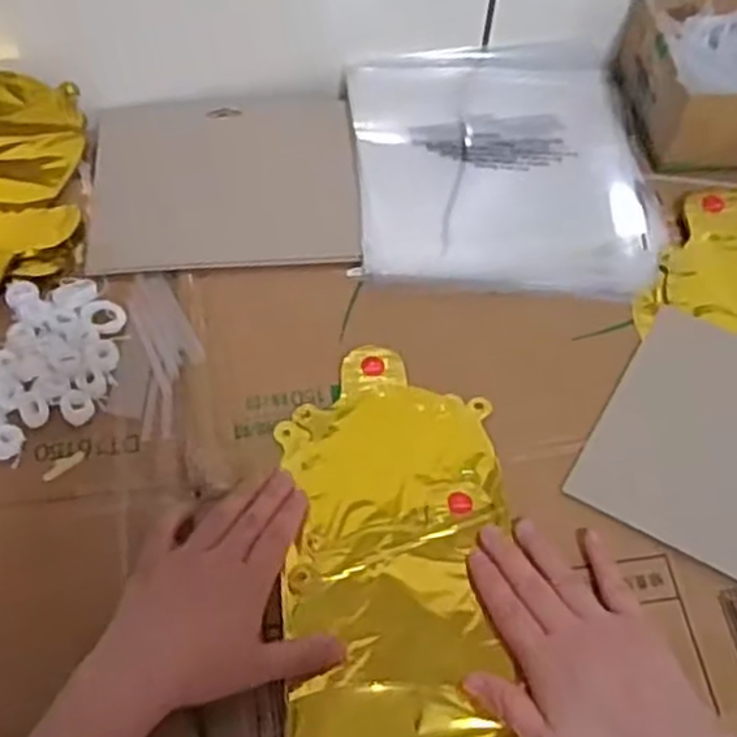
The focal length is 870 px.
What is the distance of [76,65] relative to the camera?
653 mm

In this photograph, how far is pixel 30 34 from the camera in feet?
2.082

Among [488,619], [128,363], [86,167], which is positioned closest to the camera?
[488,619]

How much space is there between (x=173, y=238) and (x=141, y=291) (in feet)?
0.270

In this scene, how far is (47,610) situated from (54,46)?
41.0 cm

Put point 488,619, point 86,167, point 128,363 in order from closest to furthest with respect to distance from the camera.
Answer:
point 488,619
point 128,363
point 86,167

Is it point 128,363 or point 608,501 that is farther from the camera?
point 608,501

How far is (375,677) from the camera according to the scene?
0.471 m

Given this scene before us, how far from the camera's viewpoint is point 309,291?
61.0cm

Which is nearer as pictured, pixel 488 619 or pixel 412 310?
pixel 488 619

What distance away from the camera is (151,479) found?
1.724 ft

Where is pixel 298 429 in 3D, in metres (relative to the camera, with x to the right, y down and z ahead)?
(-0.045, 0.039, 0.546)

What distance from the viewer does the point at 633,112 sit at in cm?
71.5

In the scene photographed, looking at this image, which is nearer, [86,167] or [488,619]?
[488,619]

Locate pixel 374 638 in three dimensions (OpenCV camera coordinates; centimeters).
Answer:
(0.3, 15.2, 48.3)

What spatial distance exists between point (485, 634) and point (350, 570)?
0.273 feet

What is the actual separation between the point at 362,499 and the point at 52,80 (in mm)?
397

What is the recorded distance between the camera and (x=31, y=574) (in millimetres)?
489

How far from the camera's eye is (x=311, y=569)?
0.496m

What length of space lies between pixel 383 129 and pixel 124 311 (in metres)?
0.246

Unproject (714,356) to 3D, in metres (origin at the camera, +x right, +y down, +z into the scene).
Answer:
(0.238, -0.007, 0.613)

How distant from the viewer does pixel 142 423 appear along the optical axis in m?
0.544

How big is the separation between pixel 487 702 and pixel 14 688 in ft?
0.835
